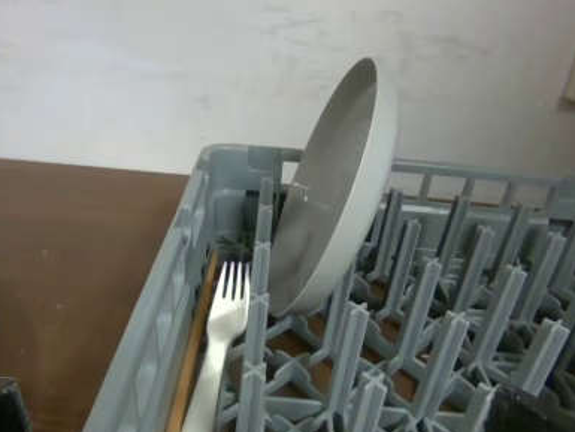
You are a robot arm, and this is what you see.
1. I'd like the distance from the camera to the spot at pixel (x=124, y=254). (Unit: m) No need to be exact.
0.45
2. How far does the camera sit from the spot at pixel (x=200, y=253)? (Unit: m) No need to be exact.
0.38
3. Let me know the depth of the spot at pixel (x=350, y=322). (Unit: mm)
259
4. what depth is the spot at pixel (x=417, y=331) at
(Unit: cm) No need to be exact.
34
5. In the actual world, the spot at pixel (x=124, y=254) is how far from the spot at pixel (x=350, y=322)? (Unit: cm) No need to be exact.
27
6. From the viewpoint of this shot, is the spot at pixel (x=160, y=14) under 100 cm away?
Yes
